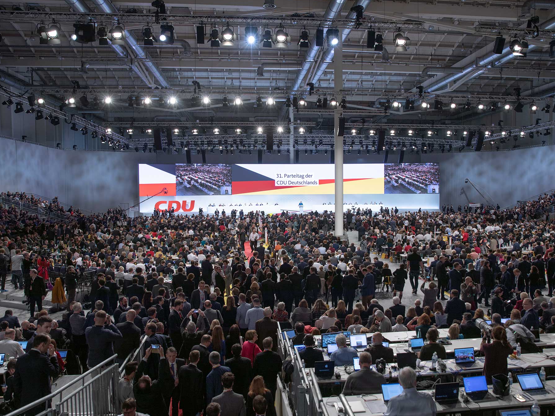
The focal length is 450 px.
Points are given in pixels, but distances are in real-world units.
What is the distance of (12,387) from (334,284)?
661cm

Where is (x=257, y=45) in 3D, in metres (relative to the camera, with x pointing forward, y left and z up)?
(17.49, 0.78, 6.30)

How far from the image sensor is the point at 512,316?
6.57 metres

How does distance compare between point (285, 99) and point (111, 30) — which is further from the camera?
point (285, 99)

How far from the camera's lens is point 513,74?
776 inches

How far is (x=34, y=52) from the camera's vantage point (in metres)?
18.6

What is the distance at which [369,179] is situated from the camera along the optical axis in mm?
32262

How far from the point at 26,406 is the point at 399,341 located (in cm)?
452

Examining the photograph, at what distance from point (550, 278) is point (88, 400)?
10.8 m

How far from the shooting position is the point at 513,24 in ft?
43.1

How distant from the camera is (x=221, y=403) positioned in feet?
13.5

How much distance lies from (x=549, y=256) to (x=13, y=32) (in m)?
19.4

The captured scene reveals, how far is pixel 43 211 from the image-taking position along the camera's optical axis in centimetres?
2391

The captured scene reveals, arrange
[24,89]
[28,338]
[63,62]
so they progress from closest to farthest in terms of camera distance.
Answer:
1. [28,338]
2. [63,62]
3. [24,89]

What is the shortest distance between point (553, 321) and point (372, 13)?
389 inches

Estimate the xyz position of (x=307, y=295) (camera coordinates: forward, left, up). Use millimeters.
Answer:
(10374, -700, -2014)

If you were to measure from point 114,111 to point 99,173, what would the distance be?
174 inches

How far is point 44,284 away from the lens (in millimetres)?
10135

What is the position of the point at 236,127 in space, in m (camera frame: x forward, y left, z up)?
(33.18, 2.98, 5.91)

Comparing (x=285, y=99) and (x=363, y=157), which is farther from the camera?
(x=363, y=157)

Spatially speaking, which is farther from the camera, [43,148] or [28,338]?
[43,148]

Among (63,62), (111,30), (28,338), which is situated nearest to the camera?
(28,338)

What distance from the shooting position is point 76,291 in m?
11.8
